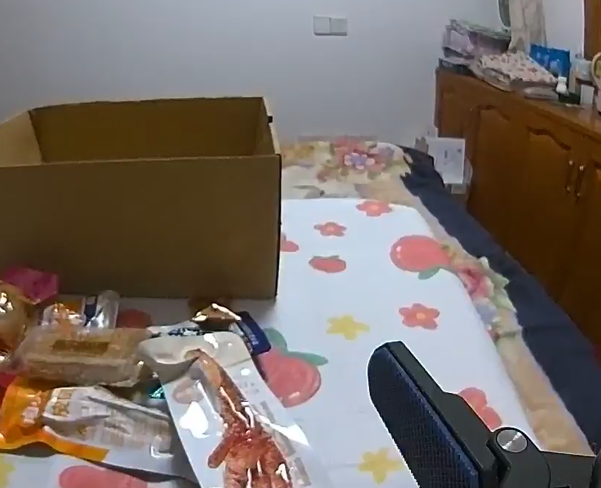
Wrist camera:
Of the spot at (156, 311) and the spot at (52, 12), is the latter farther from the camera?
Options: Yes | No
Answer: Yes
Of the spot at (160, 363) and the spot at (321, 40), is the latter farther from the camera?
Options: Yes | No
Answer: Yes
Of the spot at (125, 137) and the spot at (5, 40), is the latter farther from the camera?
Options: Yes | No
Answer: Yes
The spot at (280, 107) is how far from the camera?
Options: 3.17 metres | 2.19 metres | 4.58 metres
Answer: 2.19 metres
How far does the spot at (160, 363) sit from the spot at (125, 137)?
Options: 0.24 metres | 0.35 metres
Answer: 0.35 metres
